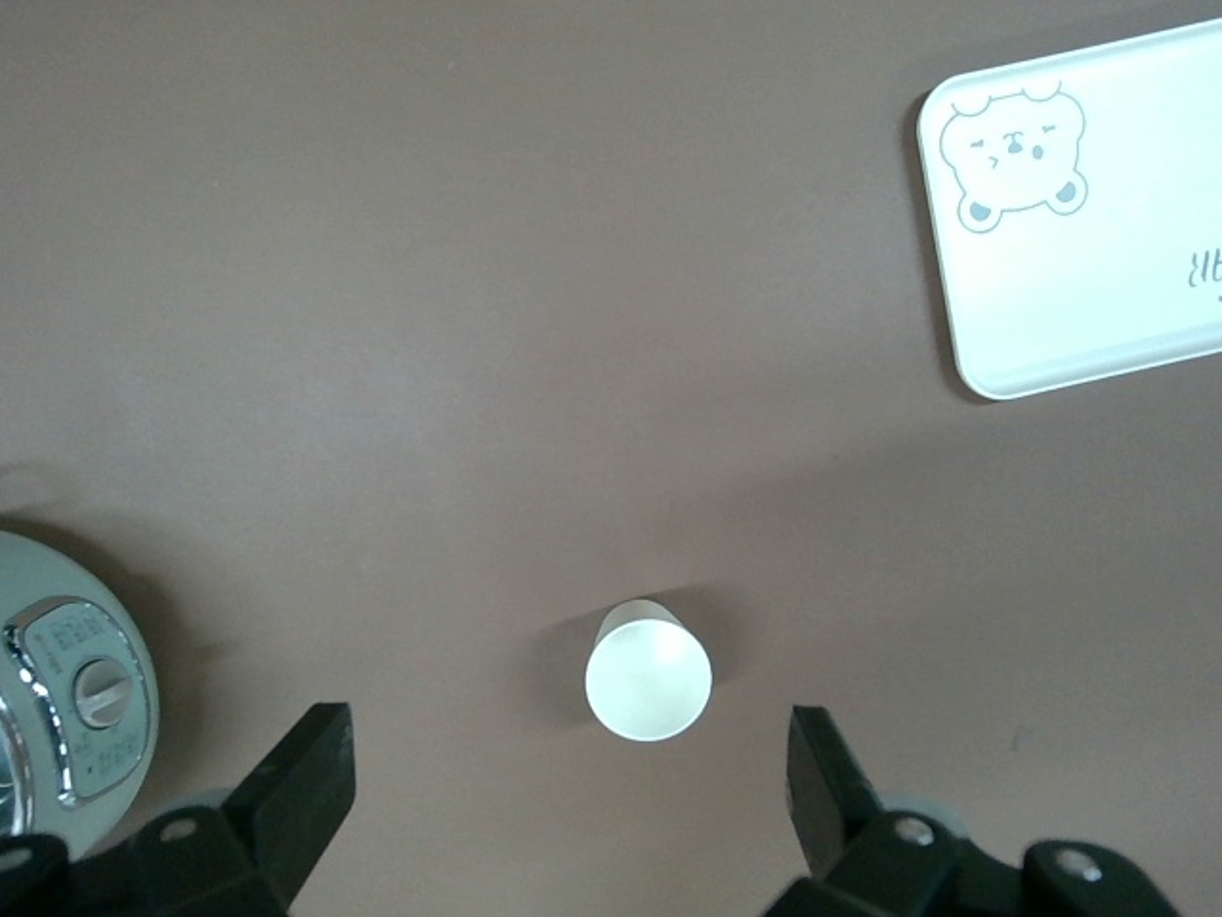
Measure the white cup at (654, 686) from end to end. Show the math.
True size ≈ 7.9 cm
Opposite edges: (600, 632), (691, 723)
Apparent size = √((691 - 600)² + (723 - 632)²) = 129 px
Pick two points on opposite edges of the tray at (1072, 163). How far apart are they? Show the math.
True size ≈ 22.1 cm
Opposite edges: (1064, 54), (1121, 371)
Apparent size = √((1121 - 1064)² + (371 - 54)²) = 322 px
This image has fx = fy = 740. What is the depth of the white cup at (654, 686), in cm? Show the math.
Distance = focal length · true size / apparent size = 740 · 7.9 / 129 = 45.3 cm
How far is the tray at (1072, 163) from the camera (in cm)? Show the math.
Distance = focal length · true size / apparent size = 740 · 22.1 / 322 = 50.8 cm
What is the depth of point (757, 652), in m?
0.537
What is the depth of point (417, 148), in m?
0.493
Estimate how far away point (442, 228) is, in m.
0.499
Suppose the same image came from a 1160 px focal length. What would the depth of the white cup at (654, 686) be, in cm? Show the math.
Distance = focal length · true size / apparent size = 1160 · 7.9 / 129 = 71.0 cm
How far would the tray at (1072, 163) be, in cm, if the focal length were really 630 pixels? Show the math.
Distance = focal length · true size / apparent size = 630 · 22.1 / 322 = 43.2 cm
